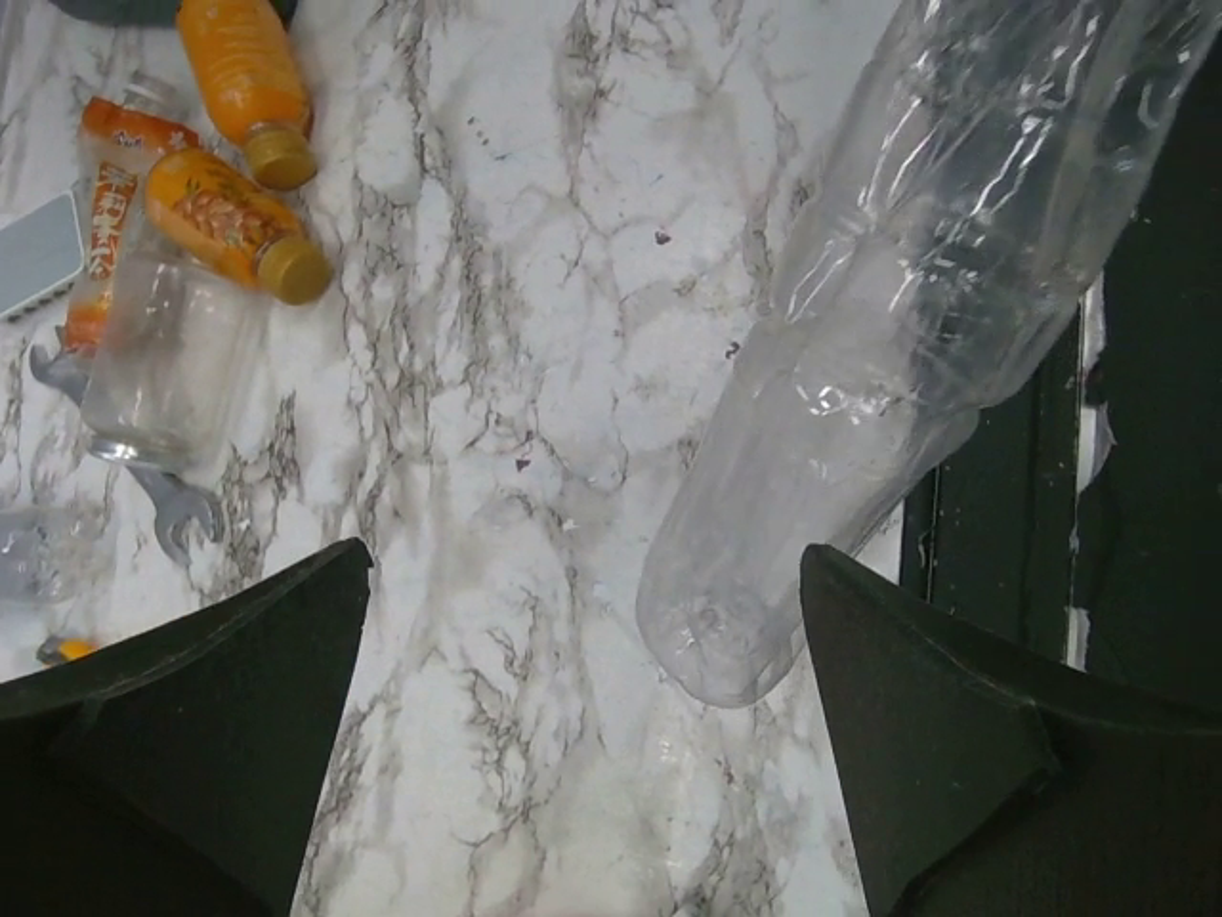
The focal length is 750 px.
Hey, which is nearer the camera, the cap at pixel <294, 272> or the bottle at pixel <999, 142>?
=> the bottle
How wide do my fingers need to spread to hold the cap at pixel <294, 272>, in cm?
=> about 4.1 centimeters
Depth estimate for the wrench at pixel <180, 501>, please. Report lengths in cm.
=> about 49.3 centimeters
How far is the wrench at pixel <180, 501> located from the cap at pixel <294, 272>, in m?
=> about 0.174 meters
